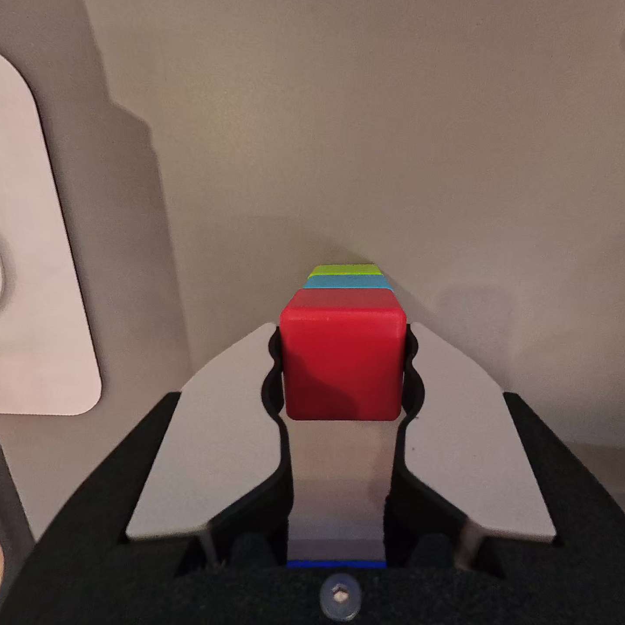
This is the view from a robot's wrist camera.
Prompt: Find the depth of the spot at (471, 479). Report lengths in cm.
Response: 6.3 cm

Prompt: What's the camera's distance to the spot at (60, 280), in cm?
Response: 25.2 cm

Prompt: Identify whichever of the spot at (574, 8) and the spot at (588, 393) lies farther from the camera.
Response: the spot at (588, 393)

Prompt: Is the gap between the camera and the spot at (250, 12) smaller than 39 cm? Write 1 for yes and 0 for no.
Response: 1

